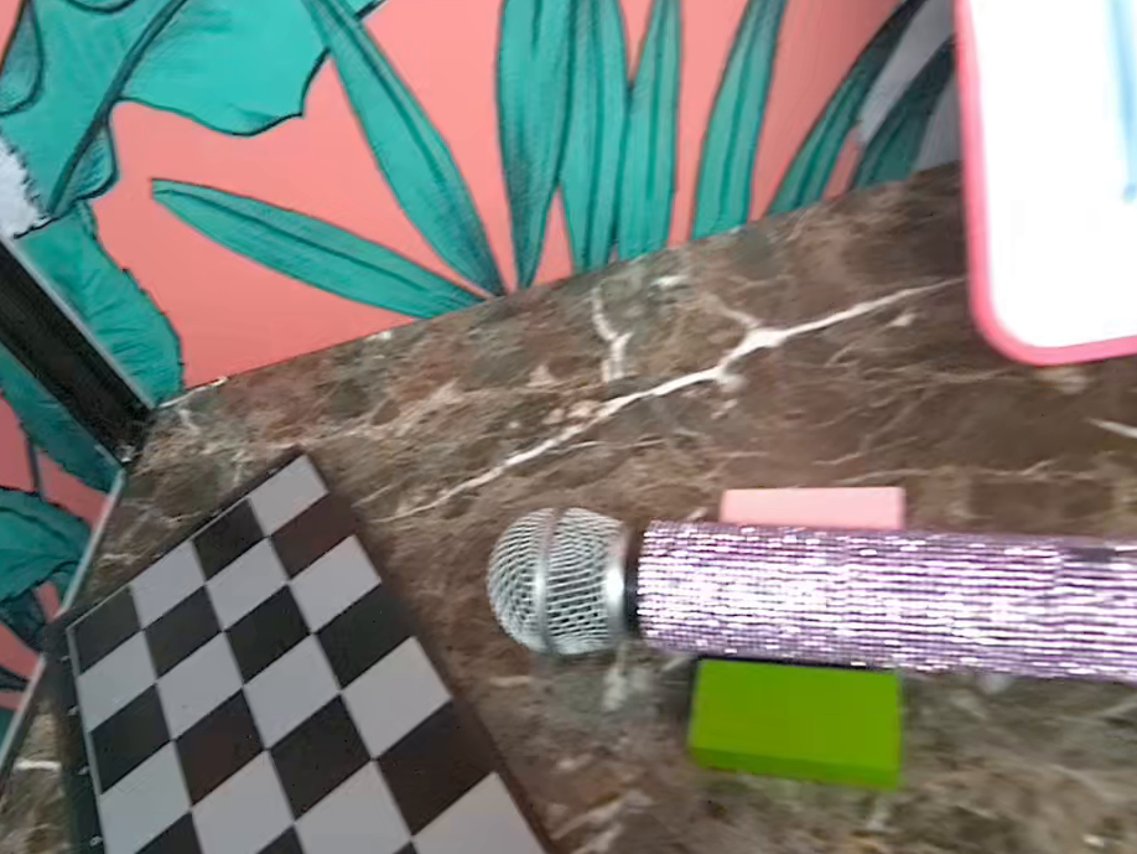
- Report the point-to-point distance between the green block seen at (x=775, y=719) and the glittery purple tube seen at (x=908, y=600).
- Around 0.050 m
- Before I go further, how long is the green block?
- Around 0.060 m
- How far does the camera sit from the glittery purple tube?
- Around 0.239 m
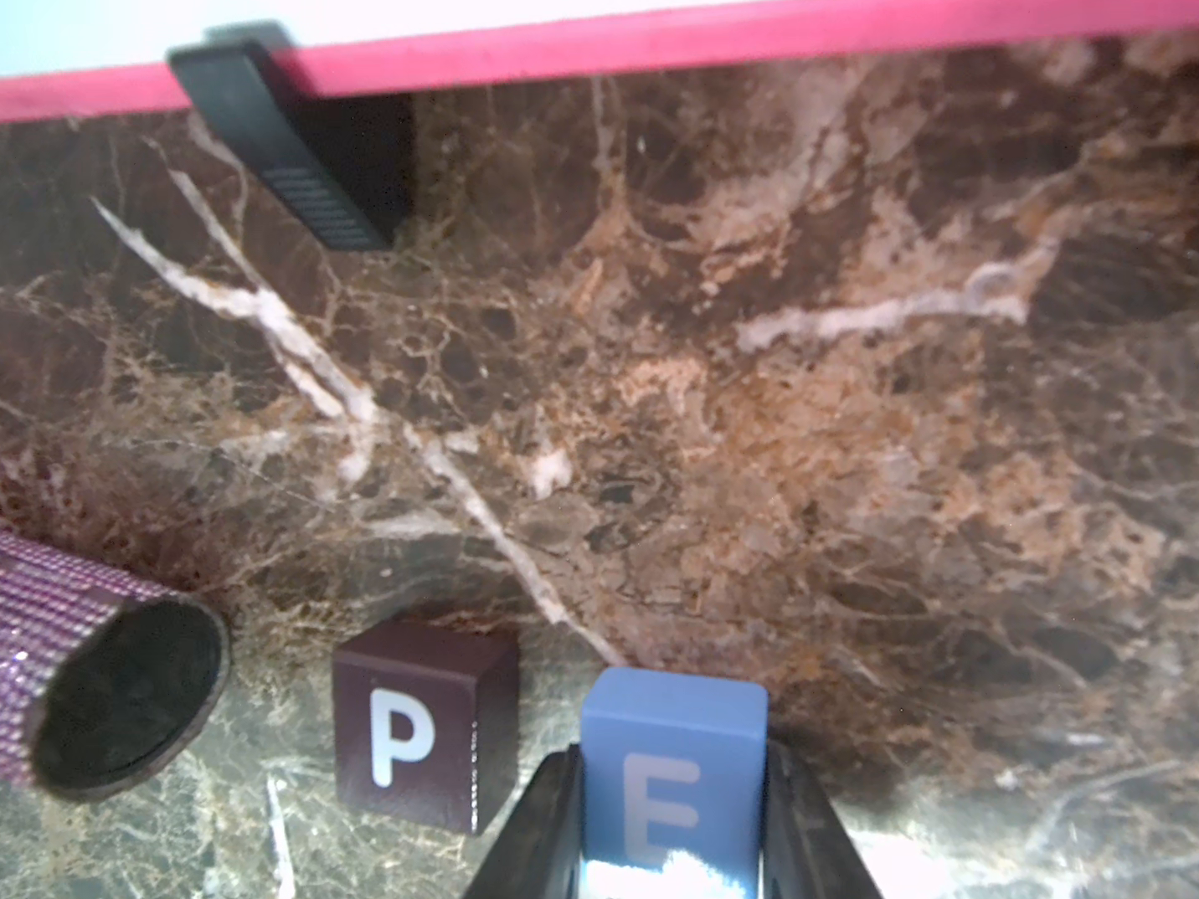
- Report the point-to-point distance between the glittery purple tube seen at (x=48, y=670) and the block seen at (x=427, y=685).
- Around 0.066 m
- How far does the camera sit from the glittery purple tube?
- Around 0.098 m
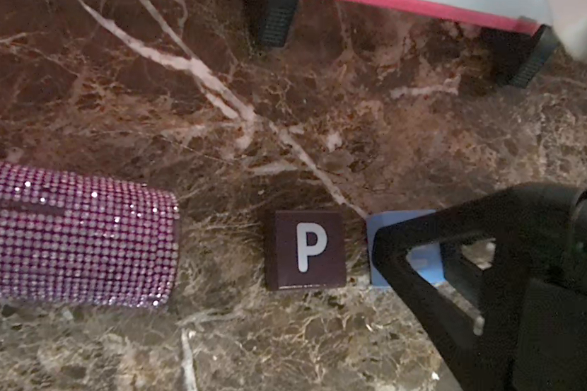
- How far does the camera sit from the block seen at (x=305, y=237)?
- Around 0.185 m
